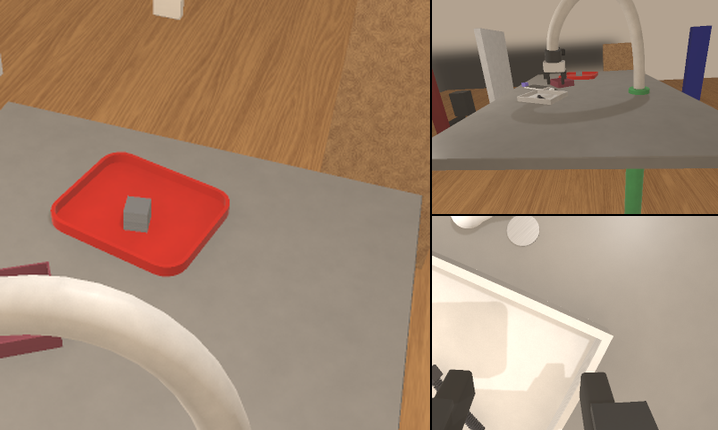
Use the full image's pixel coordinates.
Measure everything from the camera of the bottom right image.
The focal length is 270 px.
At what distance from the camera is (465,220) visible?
144 millimetres

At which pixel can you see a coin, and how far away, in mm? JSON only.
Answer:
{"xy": [523, 229], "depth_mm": 165}

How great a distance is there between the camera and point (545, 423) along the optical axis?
194mm

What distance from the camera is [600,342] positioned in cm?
16.5

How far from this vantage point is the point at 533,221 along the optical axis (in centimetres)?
16.4

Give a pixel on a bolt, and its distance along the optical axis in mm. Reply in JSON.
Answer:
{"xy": [436, 380], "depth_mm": 167}

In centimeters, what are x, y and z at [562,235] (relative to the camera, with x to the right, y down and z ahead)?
(-0.7, -5.6, 16.9)

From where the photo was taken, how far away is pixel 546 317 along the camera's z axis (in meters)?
0.177

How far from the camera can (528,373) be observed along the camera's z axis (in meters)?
0.184

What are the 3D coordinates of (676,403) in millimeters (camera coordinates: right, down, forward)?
(81, 64, 200)

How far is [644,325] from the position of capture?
0.185 metres

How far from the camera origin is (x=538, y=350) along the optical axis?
0.181 meters

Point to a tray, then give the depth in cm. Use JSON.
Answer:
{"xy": [471, 334], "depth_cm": 17.6}
